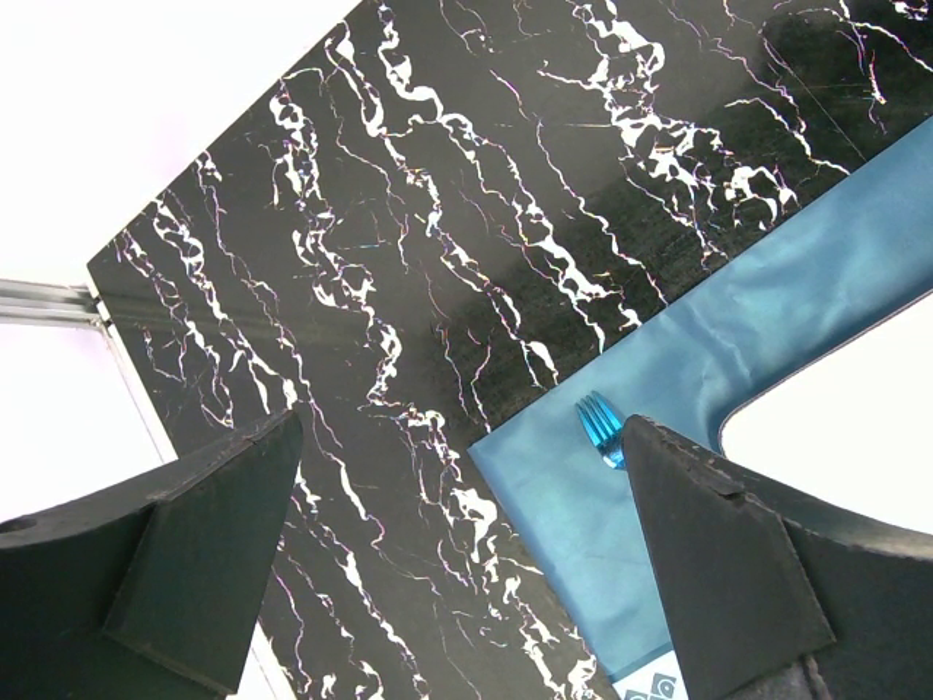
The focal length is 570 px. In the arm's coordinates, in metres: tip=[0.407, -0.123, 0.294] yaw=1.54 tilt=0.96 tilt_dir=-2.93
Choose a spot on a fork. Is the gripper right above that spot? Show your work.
Fork: pixel (601, 422)
Spot straight below the gripper: (585, 403)
Offset right in the image ≈ 0.011 m
Offset up in the image ≈ -0.013 m
Image right, in the arm's axes = (cos(yaw), sin(yaw)) = (cos(1.54), sin(1.54)) = (0.031, 1.000)
Image up, in the arm's axes = (-sin(yaw), cos(yaw)) = (-1.000, 0.031)
Move = offset right × image right + offset up × image up = 0.011 × (0.031, 1.000) + (-0.013) × (-1.000, 0.031) = (0.013, 0.011) m
Target = tip + move = (0.407, -0.123) + (0.013, 0.011) = (0.420, -0.112) m
Distance to move = √(0.013² + 0.011²) = 0.017 m
Lined up (within 0.02 m)? 0.017 < 0.02, so yes
